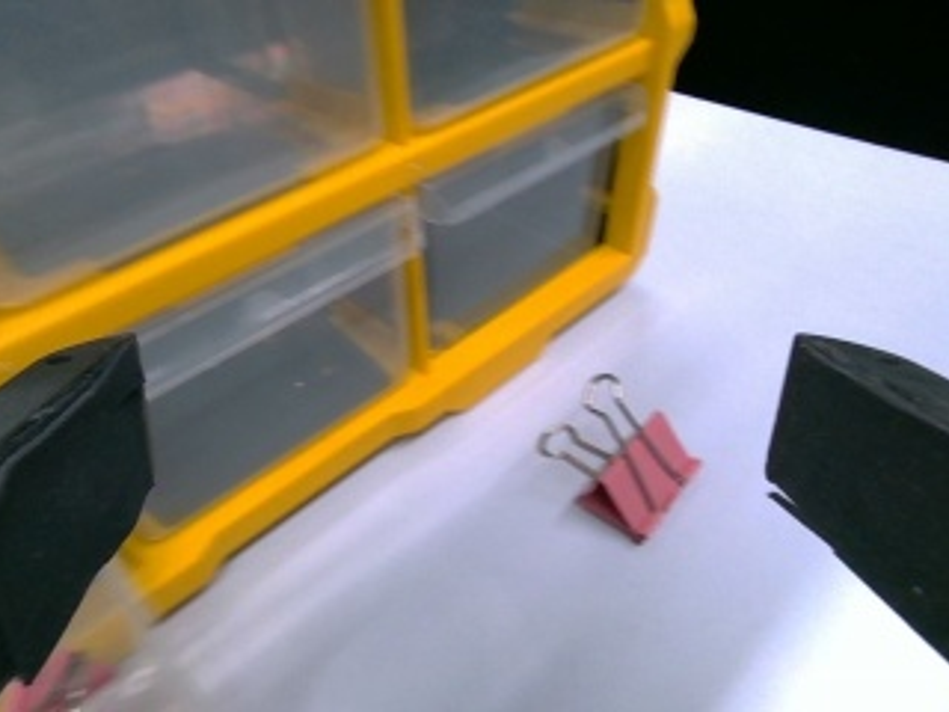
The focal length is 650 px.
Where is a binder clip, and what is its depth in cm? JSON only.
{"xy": [645, 470], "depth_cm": 22.7}
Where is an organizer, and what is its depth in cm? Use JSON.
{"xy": [315, 188], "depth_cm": 17.9}
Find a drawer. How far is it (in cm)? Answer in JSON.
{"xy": [84, 123], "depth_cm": 13.5}
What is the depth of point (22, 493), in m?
0.07
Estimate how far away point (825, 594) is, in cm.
20.6
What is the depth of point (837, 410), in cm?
8.0
